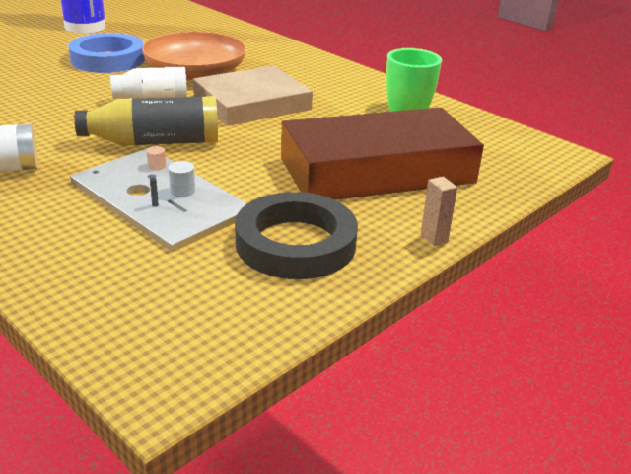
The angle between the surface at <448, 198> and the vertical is 0°.
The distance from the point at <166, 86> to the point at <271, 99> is 5.4 in.
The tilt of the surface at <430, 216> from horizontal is 90°.
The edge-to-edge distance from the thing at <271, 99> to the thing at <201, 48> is 0.6 in.
